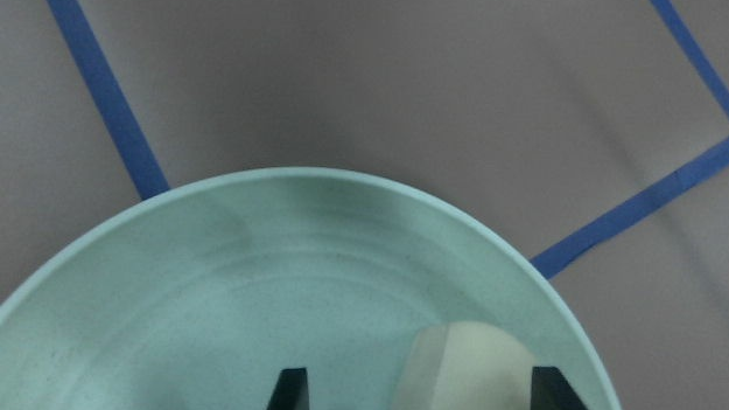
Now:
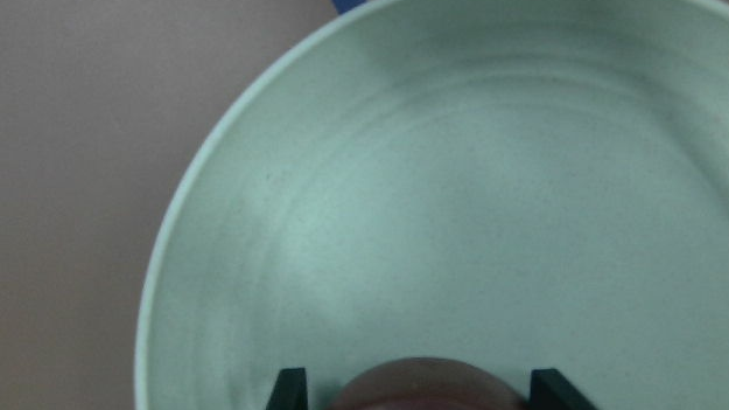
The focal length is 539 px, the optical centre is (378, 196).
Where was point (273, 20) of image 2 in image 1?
[72, 180]
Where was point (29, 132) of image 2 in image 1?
out of view
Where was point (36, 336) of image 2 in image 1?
out of view
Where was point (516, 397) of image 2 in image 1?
on the gripper
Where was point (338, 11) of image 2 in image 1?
[142, 178]
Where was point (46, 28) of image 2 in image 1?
out of view
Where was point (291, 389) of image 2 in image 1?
on the gripper
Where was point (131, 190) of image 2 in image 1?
out of view
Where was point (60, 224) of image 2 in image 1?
out of view
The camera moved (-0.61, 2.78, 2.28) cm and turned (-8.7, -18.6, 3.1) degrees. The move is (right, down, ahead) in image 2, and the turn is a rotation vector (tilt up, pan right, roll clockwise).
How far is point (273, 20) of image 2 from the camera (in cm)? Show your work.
Match in image 1: (72, 180)
Lens distortion: small
With the camera's turn undone = (72, 180) rotated by (8.7, 18.6, -3.1) degrees = (269, 114)
Parallax in y = 114 - 20 = 94 px
Pixels from centre = 114 - 196 = -82 px
Depth = (focal length * move down - pixels from centre * move ahead) / parallax = (539 * 2.78 - (-82) * 2.28) / 94 = (1498.42 - (-186.96)) / 94 = 1685.38 / 94 = 17.9 cm
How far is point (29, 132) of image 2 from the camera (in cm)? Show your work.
Match in image 1: out of view, so can't triangulate
Estimated depth: about 18.3 cm
